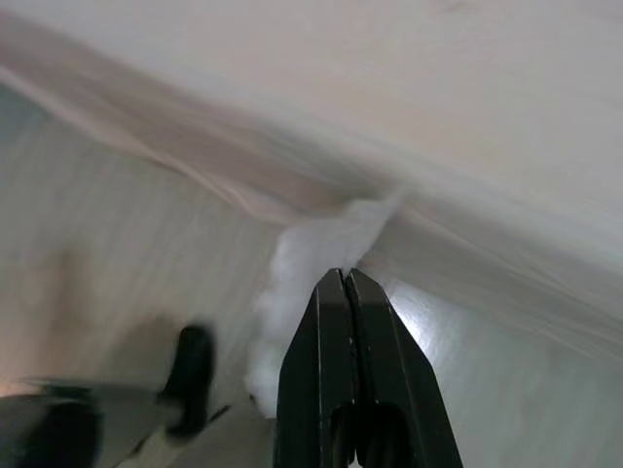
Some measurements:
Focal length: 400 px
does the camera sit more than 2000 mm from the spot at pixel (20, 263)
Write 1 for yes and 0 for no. 0
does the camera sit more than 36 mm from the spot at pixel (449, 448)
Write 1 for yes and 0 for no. 1
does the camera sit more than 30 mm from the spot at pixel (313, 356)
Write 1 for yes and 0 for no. 1
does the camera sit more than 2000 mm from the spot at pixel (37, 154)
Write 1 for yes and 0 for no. 0
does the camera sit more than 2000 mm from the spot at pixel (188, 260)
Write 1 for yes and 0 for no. 0
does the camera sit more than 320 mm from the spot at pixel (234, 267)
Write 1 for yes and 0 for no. 1
